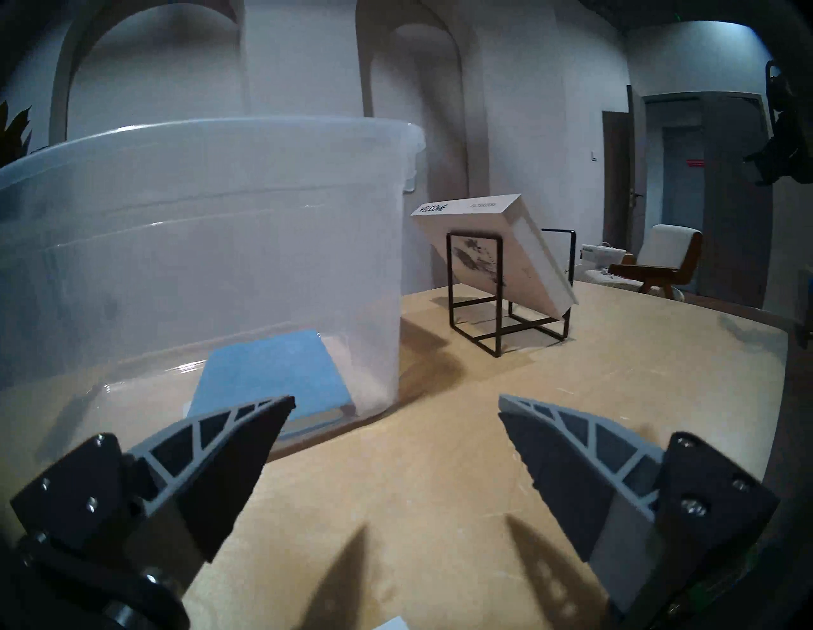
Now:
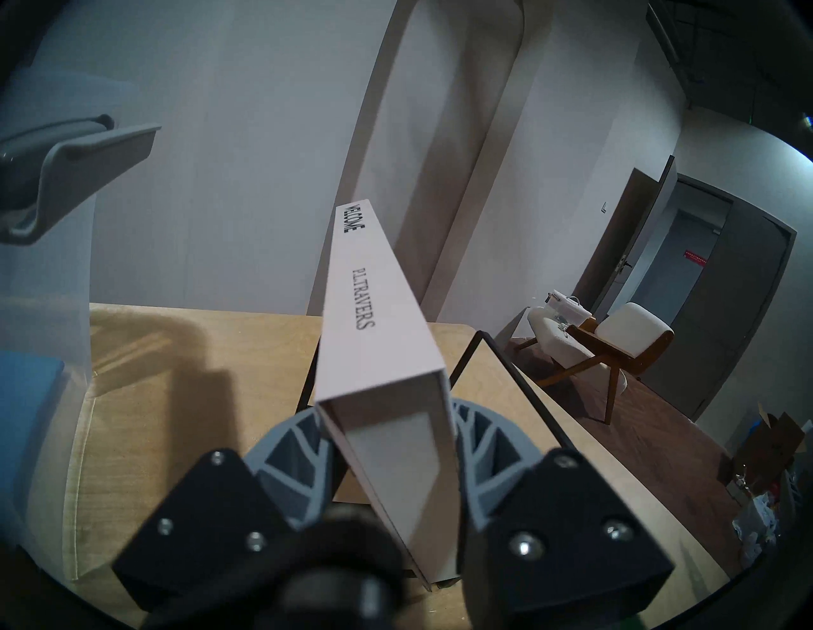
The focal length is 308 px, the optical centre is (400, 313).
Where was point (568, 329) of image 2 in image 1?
[610, 270]
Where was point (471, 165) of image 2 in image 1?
[465, 173]
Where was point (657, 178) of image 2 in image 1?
[626, 110]
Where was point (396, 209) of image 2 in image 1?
[421, 232]
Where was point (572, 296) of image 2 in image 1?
[602, 243]
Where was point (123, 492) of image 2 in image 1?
hidden
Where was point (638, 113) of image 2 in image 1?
[581, 64]
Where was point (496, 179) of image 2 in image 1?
[491, 174]
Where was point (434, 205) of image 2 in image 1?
hidden
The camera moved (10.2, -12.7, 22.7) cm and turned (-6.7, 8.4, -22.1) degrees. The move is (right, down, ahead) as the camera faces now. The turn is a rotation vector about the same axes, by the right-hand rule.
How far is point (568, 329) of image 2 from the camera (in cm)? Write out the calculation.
In image 1: (610, 270)
Lens distortion: too large to triangulate
Depth ~ 184.5 cm
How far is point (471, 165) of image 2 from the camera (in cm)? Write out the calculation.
In image 1: (465, 173)
Lens distortion: small
With the camera's turn undone = (465, 173) rotated by (6.7, -8.4, 22.1) degrees = (478, 161)
Shift in x = 478 - 471 = 7 px, too small to triangulate
Depth ~ 163.9 cm
